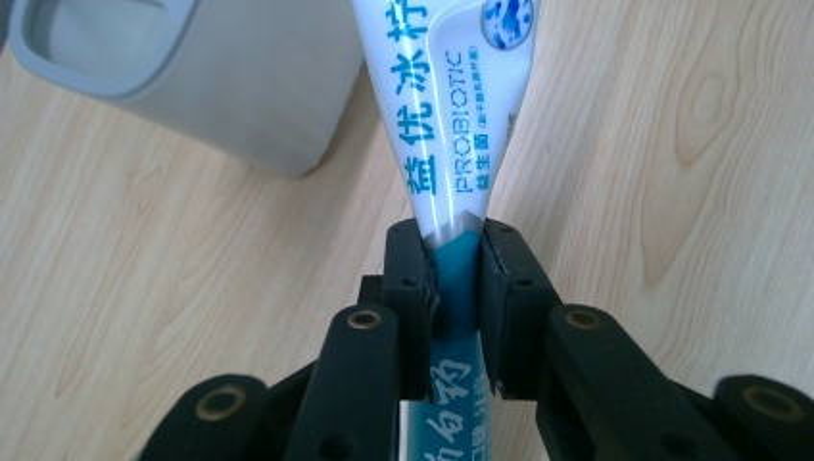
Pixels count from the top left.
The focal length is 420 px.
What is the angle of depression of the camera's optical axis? approximately 73 deg
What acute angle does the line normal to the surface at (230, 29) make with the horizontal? approximately 3 deg
